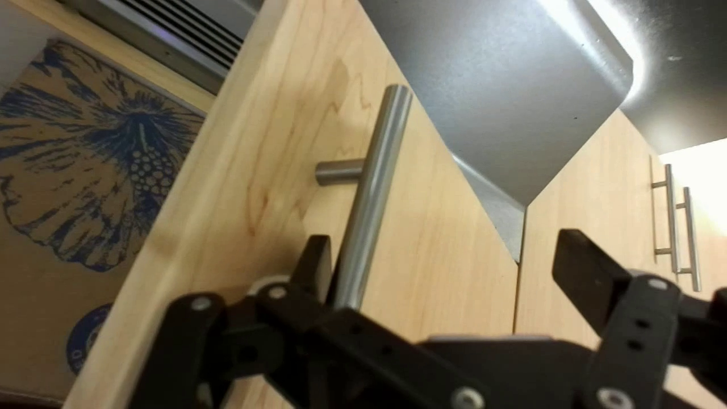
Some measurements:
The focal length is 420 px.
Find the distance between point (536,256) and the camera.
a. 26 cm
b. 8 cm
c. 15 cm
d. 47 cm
d.
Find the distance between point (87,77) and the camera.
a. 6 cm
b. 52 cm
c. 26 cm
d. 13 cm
c.
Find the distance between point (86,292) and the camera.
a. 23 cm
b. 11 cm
a.
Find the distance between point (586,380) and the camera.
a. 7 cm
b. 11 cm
a.
